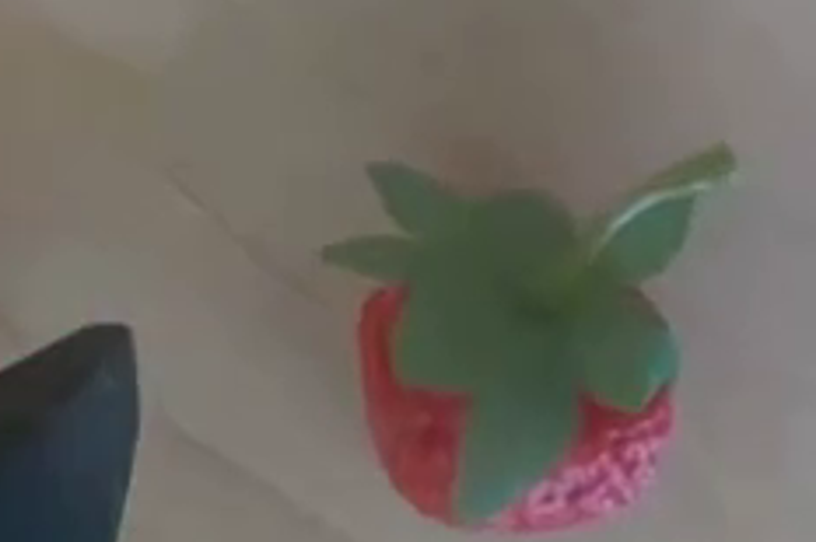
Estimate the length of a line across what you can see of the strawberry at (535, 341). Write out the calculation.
Actual span ≈ 3.1 cm
Endpoints: (527, 189), (545, 528)
Span in pixels = sqrt((545 - 527)^2 + (528 - 189)^2) = 339 px
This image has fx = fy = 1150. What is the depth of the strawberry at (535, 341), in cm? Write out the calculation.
Depth = focal length * actual span / span in pixels = 1150 * 3.1 / 339 = 10.5 cm
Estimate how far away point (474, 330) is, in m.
0.101
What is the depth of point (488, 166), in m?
0.123
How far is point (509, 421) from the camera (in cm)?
10.0
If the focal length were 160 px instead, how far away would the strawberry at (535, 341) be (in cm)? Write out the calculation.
Depth = focal length * actual span / span in pixels = 160 * 3.1 / 339 = 1.5 cm
